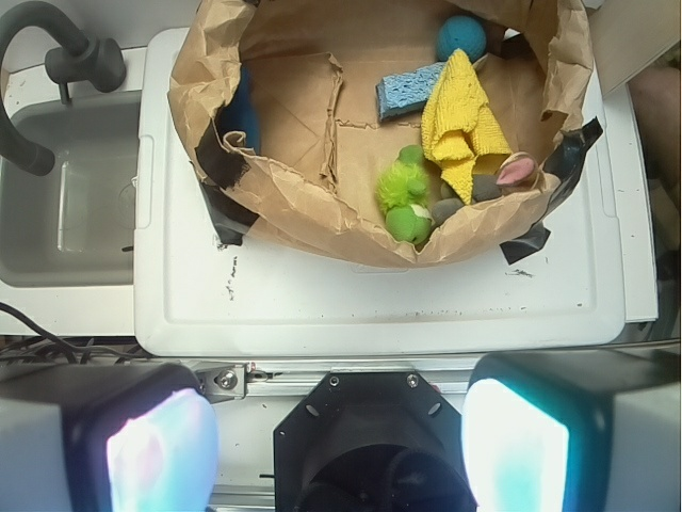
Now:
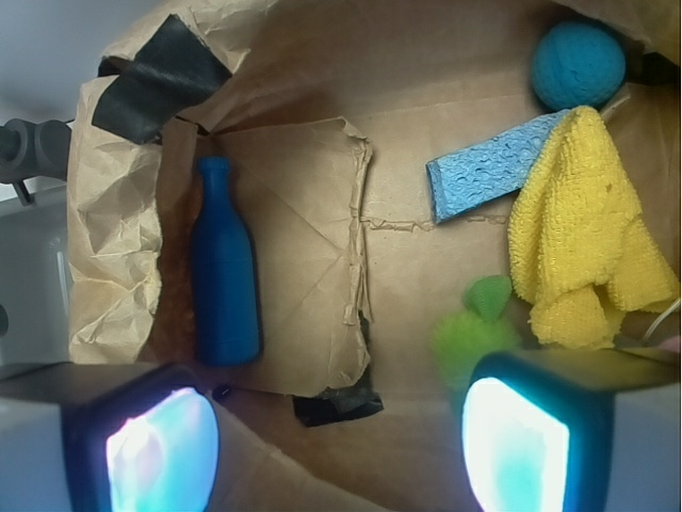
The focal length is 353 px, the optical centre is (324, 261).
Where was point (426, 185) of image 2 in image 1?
[375, 100]
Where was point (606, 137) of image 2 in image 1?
[469, 63]
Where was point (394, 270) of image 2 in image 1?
[353, 151]
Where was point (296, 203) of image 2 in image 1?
[292, 107]
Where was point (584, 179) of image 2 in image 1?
[457, 80]
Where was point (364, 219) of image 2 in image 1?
[336, 118]
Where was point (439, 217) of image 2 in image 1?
[382, 112]
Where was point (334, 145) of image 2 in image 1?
[320, 73]
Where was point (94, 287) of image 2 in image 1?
[193, 81]
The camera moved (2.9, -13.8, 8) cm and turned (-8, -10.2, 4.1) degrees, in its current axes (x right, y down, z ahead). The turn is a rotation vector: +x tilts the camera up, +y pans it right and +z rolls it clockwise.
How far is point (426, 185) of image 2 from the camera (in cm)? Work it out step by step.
In image 1: (375, 100)
Lens distortion: small
With the camera's turn undone = (375, 100) rotated by (8, 10.2, -4.1) degrees = (433, 21)
Parallax in y = 21 − 185 = -164 px
Pixels from centre = 21 − 261 = -240 px
Depth = (focal length × move down − pixels from centre × move ahead) ÷ parallax = (353 × (-13.8) − (-240) × 8) ÷ (-164) = (-4871.4 − (-1920)) ÷ (-164) = -2951.4 ÷ (-164) = 18.0 cm
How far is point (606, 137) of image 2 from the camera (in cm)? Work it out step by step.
In image 1: (469, 63)
Lens distortion: too large to triangulate
Estimated depth ≈ 12.2 cm
